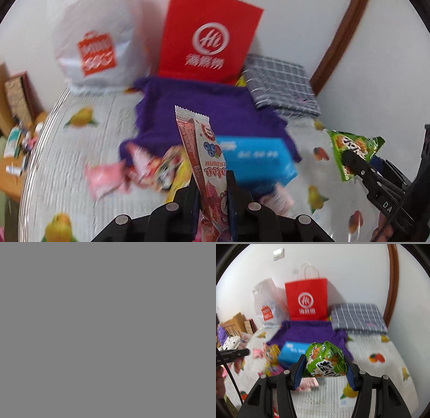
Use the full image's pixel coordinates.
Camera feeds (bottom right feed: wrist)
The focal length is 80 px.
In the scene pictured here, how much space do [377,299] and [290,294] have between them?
58.2 centimetres

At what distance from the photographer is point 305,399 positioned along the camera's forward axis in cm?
17.4

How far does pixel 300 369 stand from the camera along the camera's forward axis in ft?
0.27

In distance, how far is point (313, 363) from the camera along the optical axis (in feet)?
0.29

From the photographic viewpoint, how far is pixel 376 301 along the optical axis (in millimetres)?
481

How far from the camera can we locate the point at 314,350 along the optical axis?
0.10 meters

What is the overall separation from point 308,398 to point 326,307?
0.42m

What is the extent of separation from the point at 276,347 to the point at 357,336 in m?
0.38

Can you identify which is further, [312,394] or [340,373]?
[312,394]

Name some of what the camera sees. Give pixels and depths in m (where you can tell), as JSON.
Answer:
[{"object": "red bag", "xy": [307, 300], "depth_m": 0.405}, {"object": "wall switch", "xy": [278, 253]}]

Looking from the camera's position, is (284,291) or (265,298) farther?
(284,291)

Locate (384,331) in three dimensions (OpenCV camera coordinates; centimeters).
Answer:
(34.3, -2.4, 38.5)

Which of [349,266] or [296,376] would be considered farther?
[349,266]

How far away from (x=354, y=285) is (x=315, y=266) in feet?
0.89

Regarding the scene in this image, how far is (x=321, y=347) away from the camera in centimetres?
9.7

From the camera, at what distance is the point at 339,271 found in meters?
0.38

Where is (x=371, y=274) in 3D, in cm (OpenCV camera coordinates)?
(30.3, -39.9, 36.4)

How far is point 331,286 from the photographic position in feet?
1.49
